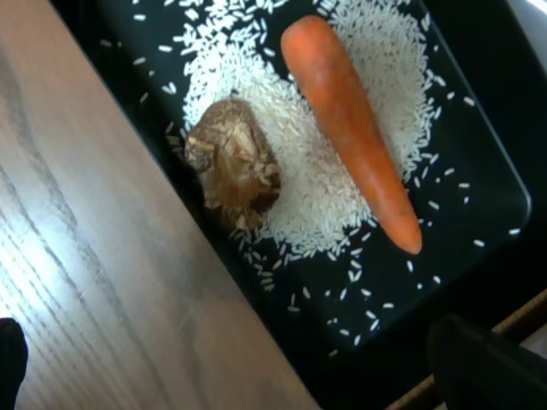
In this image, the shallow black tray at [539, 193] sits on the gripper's right.
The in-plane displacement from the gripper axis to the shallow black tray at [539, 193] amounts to 7.3 inches to the right and 1.6 inches down.
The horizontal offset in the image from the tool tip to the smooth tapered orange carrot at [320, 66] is 1.8 inches to the right.
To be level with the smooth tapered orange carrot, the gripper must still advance 5.7 inches.
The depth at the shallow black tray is 9.9 inches.
